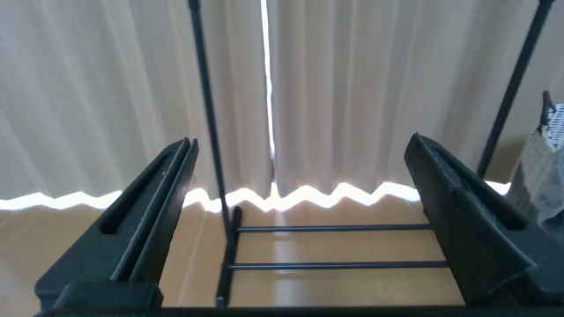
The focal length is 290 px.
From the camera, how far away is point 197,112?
102.1 centimetres

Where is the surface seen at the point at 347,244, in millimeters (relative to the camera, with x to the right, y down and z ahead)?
(239, 306, 997)

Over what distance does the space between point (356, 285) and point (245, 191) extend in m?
0.57

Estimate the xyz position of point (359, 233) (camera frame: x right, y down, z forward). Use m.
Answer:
(0.289, 0.280, 1.037)

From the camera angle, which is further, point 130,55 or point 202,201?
point 202,201

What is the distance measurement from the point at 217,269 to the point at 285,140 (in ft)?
1.64

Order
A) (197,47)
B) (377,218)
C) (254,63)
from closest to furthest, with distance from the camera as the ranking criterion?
(197,47) → (254,63) → (377,218)

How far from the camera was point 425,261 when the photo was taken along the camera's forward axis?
36.06 inches

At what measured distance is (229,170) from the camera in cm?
116.7

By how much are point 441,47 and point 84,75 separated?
3.833 ft

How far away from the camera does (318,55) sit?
0.92 m

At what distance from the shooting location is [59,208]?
4.033 ft

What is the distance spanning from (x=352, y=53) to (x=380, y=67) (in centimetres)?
9.7

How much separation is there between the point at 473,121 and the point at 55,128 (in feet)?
5.03

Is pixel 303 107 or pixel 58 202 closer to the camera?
pixel 303 107

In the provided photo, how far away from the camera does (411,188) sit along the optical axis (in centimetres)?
117.9

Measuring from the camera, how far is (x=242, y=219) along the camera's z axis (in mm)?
1126

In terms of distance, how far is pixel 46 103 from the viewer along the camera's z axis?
1026 mm

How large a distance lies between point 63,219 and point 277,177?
883 millimetres

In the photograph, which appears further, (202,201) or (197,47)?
(202,201)

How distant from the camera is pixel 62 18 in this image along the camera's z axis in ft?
2.90

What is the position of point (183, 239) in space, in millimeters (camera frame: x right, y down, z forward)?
(-345, 306, 1048)

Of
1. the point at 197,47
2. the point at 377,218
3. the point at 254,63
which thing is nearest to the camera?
the point at 197,47
